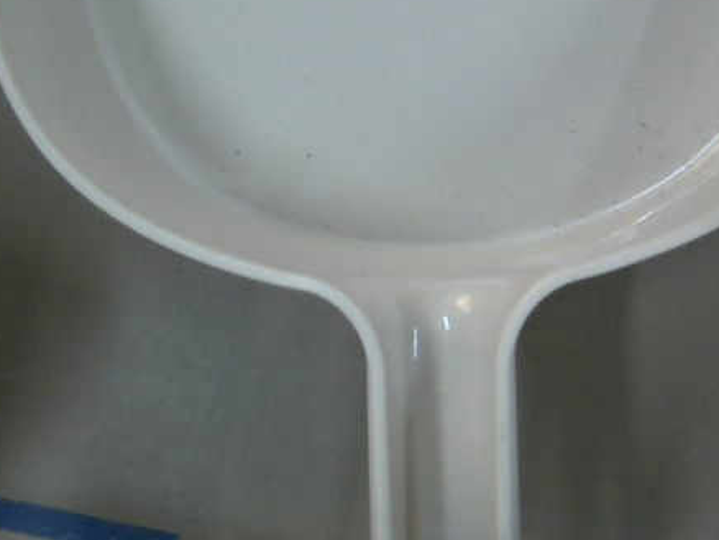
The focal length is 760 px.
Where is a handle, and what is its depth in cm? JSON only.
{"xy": [439, 338], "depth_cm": 16.4}
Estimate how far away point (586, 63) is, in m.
0.224
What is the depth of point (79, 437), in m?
0.252
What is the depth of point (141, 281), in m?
0.249
